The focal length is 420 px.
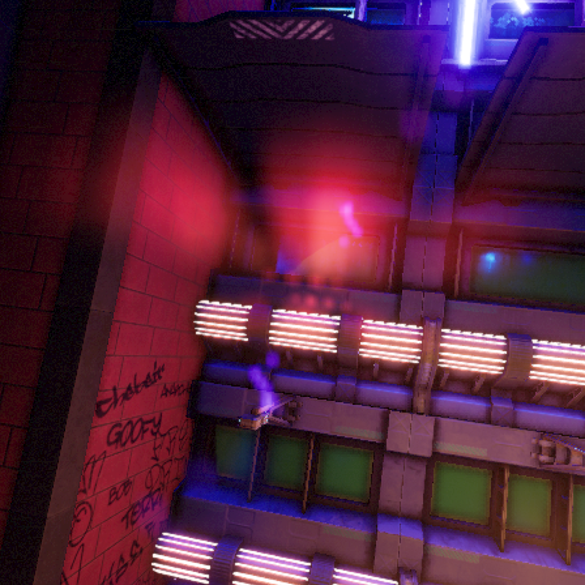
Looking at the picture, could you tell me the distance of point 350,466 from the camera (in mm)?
8969

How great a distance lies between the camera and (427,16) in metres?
10.1

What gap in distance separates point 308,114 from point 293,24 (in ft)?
6.78

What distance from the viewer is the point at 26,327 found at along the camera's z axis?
5.75 meters

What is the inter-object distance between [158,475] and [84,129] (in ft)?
20.1

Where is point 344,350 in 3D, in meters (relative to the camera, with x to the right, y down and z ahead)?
(1.03, 1.14, 8.16)

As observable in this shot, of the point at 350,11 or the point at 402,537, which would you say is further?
the point at 350,11

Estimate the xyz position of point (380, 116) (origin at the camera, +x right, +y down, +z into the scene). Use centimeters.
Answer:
(149, -295, 694)

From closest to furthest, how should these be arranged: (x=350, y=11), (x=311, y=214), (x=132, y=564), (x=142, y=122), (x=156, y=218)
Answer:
(x=142, y=122)
(x=156, y=218)
(x=132, y=564)
(x=311, y=214)
(x=350, y=11)

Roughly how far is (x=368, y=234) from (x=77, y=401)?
263 inches

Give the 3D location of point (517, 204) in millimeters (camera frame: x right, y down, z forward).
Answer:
(4701, -1835, 8461)

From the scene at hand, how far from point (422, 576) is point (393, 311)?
16.5 ft

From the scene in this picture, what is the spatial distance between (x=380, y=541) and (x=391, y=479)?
1.14 metres

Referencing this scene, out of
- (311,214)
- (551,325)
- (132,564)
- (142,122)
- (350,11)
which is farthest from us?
(350,11)

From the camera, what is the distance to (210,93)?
707 cm

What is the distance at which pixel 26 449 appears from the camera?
17.2ft

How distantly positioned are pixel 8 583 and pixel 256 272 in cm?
666

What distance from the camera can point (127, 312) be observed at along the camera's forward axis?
647cm

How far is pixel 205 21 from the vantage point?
215 inches

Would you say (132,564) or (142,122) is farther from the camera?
(132,564)

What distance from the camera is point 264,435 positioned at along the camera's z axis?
30.1ft

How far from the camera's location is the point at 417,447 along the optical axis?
8001 millimetres

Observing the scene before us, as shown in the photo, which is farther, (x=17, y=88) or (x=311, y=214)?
(x=311, y=214)
